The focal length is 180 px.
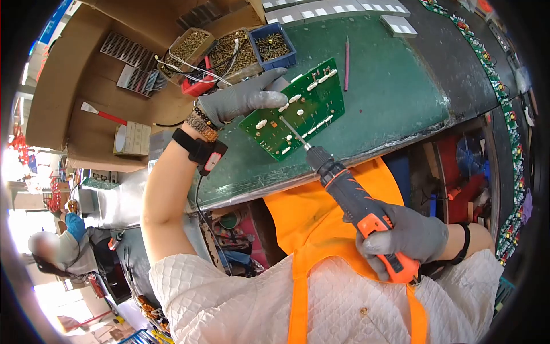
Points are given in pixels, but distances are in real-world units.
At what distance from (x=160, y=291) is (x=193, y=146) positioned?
219 millimetres

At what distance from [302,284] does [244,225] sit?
2.184 ft

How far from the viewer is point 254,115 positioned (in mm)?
262

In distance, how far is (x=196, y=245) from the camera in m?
0.45

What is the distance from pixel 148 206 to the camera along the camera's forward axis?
0.21 meters

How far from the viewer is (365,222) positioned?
176 mm

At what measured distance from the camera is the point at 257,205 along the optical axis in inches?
33.56

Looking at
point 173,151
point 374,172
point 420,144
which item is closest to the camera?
point 173,151

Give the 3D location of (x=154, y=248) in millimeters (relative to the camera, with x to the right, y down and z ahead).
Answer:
(-188, 129, 203)

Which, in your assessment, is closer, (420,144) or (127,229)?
(127,229)

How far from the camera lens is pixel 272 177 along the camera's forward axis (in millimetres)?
402

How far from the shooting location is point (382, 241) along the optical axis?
0.14 meters

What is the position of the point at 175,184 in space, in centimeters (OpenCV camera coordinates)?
(-14.8, 2.7, 23.0)

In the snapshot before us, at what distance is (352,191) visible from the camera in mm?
195

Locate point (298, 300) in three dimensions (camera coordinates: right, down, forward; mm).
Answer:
(29, 169, 172)

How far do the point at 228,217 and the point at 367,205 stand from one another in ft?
1.93

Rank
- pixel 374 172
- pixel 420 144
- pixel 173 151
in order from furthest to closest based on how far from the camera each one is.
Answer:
pixel 420 144
pixel 374 172
pixel 173 151

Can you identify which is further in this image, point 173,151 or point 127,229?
point 127,229

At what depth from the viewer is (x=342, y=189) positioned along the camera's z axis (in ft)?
0.67

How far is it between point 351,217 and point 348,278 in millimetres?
97

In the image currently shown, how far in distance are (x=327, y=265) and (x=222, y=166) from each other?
33.1 cm

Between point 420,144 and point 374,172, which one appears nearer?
point 374,172

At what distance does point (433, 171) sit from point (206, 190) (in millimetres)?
1358
